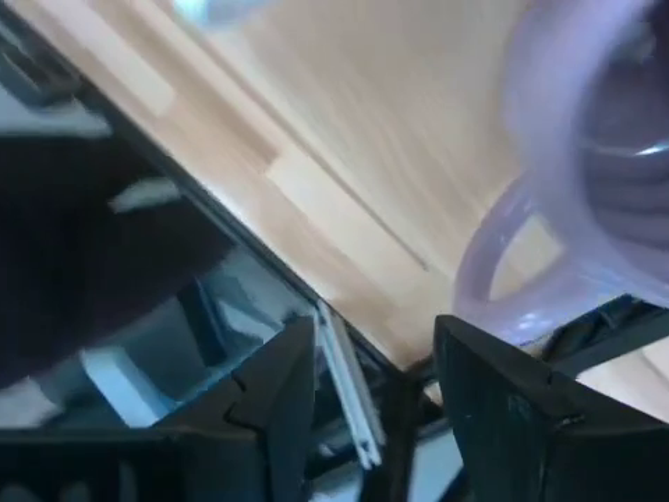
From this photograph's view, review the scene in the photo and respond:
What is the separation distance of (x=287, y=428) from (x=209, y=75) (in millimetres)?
355

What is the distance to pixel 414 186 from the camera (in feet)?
1.191

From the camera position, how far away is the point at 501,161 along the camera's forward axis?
0.336 m

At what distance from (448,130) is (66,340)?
2.048 feet

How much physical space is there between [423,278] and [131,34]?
1.048ft

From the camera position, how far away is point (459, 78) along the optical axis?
318mm

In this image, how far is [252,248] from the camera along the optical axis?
43.5cm

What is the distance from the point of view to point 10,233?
2.024ft

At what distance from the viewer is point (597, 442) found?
0.050 metres

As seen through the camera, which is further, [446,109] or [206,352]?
[206,352]

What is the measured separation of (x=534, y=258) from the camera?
0.365 metres

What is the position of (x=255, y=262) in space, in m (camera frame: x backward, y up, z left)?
(-0.440, -0.012, 0.077)

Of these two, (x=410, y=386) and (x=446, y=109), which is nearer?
(x=446, y=109)

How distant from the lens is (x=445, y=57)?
12.39 inches

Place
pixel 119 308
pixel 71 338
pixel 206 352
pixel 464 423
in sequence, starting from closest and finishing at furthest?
pixel 464 423 → pixel 71 338 → pixel 119 308 → pixel 206 352

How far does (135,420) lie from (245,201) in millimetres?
527

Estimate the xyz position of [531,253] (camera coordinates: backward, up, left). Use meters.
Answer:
(-0.363, -0.002, -0.158)
